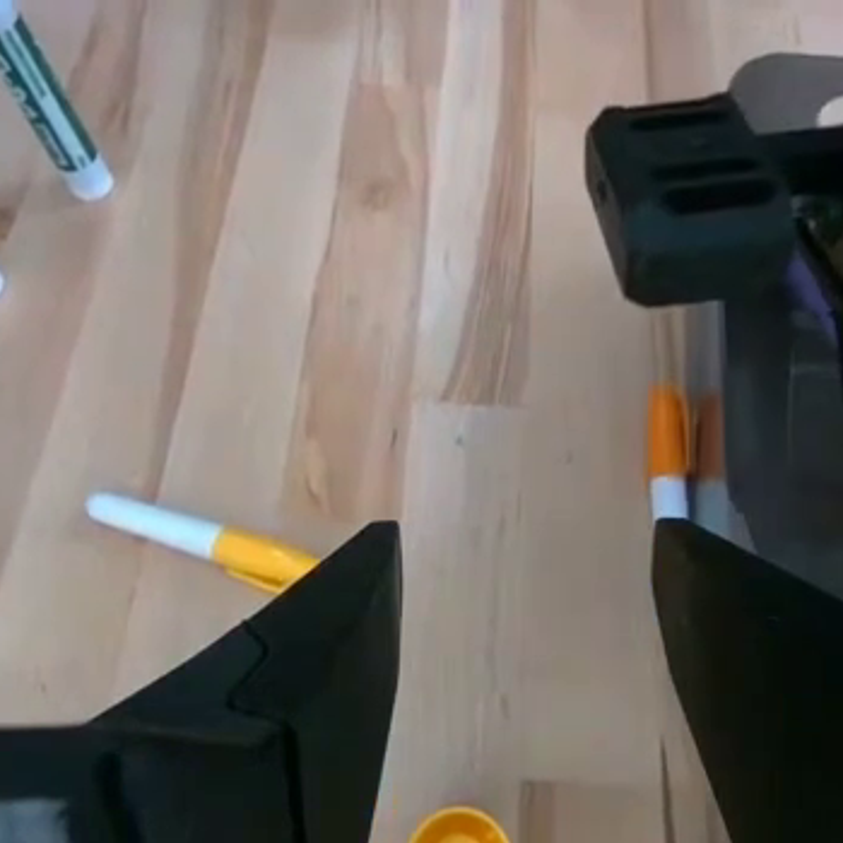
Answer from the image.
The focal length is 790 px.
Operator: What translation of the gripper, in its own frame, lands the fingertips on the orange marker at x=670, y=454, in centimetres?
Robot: 6.0 centimeters right, 4.9 centimeters down, 16.2 centimeters forward.
